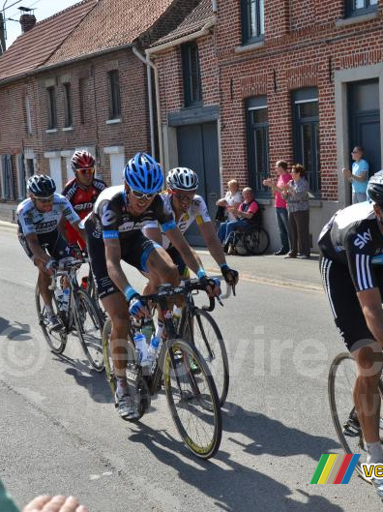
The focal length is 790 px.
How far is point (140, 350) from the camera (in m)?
6.051
